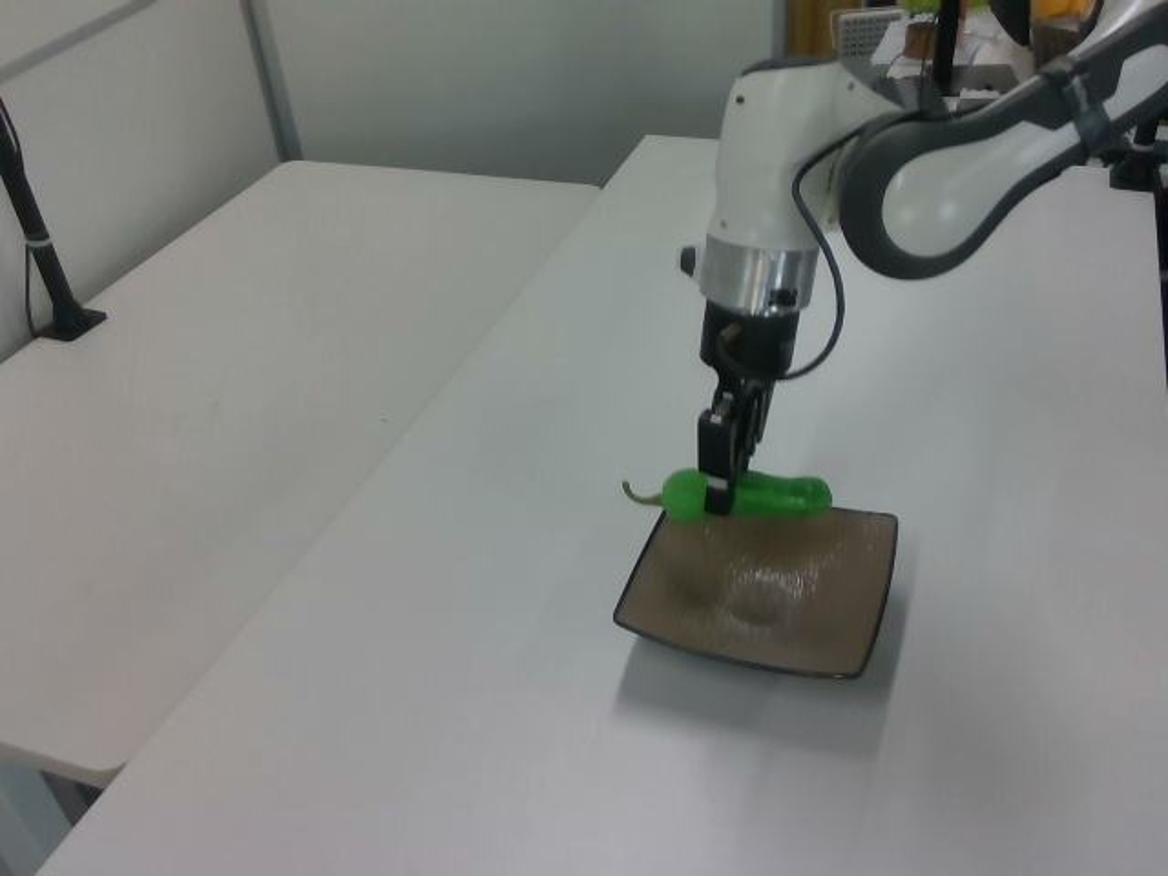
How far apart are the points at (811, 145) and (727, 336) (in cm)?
15.6
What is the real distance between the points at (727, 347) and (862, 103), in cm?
20.3
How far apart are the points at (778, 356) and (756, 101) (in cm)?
19.3
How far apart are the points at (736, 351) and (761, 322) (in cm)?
3.0
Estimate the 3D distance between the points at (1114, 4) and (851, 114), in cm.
18.0
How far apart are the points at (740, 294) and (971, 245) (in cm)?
17.2
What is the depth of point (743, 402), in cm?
88.2
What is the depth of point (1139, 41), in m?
0.707
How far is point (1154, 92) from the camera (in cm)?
71.6
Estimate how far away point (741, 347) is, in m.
0.859
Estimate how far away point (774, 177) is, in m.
0.800
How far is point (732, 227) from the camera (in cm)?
82.8
